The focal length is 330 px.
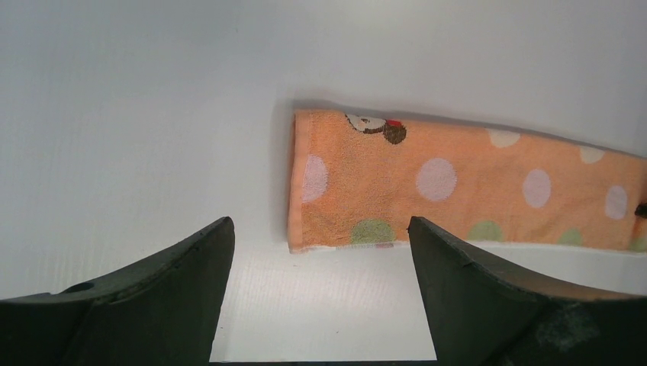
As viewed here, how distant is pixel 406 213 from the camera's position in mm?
318

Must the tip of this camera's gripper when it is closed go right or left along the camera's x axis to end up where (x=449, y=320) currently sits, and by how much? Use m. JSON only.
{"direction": "right", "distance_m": 0.041}

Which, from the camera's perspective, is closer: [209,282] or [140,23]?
[209,282]

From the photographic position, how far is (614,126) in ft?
1.33

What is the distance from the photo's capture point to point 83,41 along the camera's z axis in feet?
0.74

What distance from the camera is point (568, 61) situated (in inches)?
14.48

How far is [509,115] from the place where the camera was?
1.155 feet

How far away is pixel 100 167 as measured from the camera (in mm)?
240

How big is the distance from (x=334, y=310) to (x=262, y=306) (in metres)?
0.07

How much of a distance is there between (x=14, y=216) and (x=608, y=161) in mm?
593

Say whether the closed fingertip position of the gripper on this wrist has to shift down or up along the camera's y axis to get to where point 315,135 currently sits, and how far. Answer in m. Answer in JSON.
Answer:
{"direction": "up", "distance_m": 0.058}

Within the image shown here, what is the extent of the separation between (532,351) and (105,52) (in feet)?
0.94

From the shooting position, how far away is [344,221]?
0.30m

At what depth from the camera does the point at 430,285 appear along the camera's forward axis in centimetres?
12.1

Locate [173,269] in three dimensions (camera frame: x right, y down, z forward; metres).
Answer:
(-0.041, 0.023, 0.089)

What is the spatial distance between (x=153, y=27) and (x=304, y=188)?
165 millimetres

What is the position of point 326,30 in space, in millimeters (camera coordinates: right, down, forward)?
(2, -131, 278)

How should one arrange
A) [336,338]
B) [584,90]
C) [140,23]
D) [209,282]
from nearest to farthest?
[209,282] → [140,23] → [336,338] → [584,90]

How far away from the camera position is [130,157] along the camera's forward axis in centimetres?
24.5

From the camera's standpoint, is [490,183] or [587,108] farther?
[587,108]

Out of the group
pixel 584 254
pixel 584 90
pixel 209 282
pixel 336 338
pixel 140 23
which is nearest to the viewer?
pixel 209 282

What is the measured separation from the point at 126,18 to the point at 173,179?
0.12 m

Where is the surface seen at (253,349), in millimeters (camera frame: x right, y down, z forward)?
(-65, 151, 299)

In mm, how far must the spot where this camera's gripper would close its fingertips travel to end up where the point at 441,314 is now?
63

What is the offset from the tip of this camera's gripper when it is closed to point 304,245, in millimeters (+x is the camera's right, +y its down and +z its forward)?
(-16, 36, 140)

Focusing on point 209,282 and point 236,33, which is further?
point 236,33
